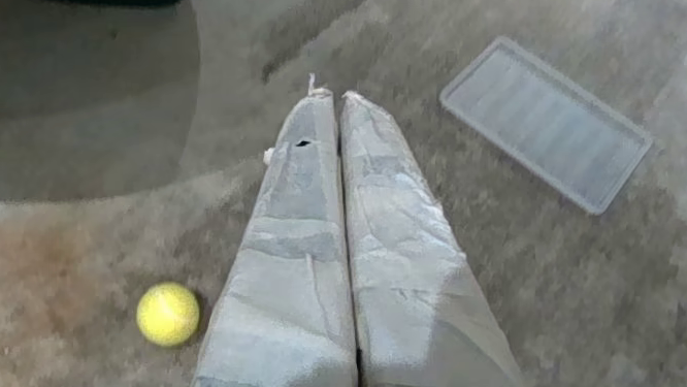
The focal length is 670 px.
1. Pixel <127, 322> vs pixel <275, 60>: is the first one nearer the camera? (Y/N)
Y
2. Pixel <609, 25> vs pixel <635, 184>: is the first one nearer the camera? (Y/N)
N
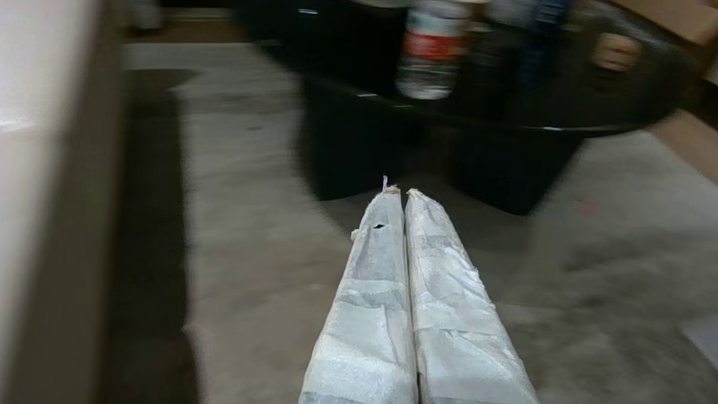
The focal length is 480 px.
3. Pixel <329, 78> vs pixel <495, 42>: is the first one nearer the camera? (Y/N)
Y
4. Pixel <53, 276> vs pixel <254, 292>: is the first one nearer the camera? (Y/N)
Y
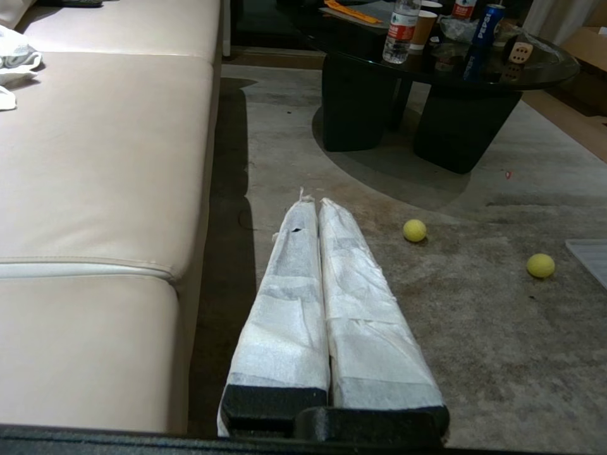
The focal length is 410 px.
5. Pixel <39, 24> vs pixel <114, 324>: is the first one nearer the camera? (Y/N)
N
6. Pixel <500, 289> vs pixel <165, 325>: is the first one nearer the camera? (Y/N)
N
